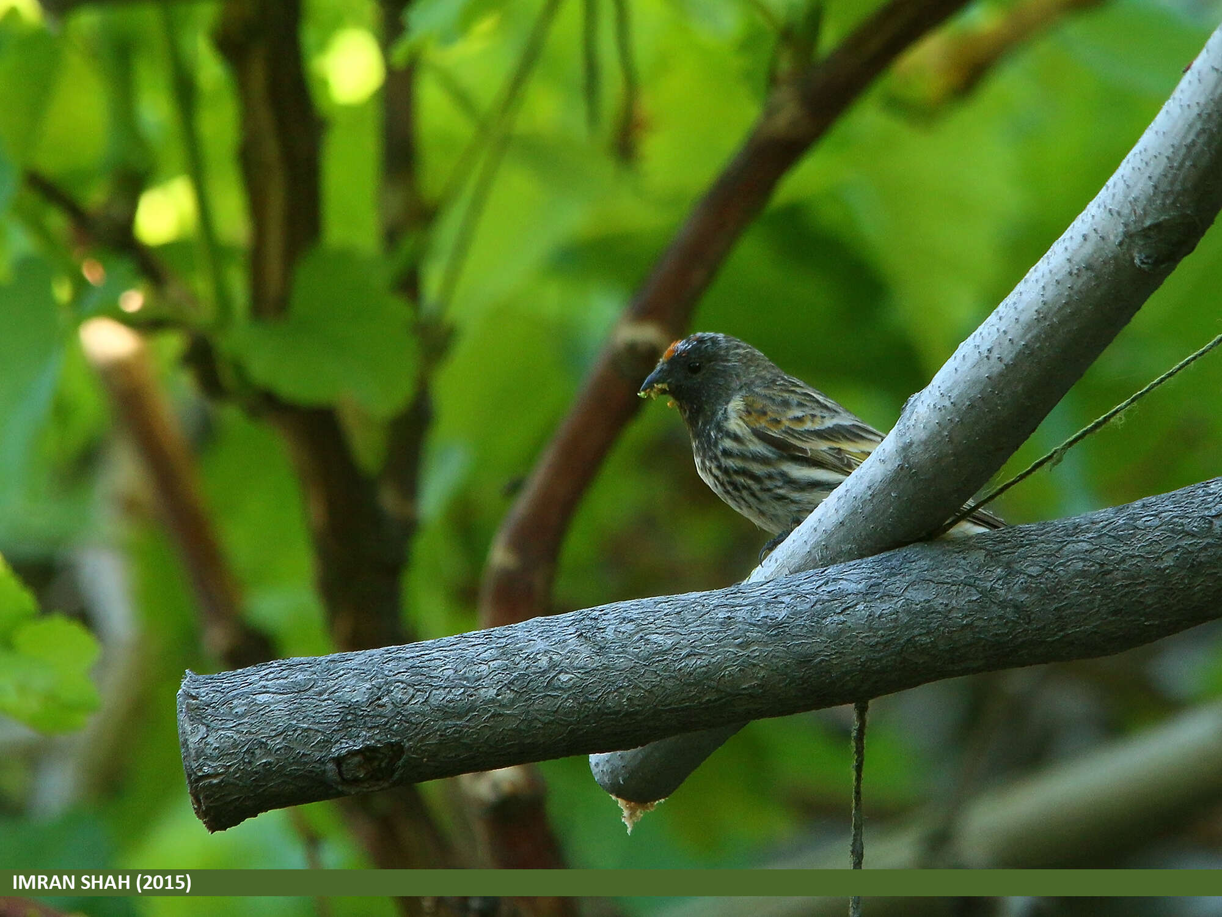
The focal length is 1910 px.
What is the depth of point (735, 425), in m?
0.614
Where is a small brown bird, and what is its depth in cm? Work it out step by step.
Position in the image: (765, 431)
Endpoints: (658, 362), (999, 527)
Size in pixels = sqrt((999 - 658)^2 + (527 - 362)^2) = 379 px
Real size: about 12.1 cm
Depth = focal length * real size / size in pixels = 1910 * 12.1 / 379 = 61.0 cm
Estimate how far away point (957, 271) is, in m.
0.700
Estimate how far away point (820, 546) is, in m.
0.451
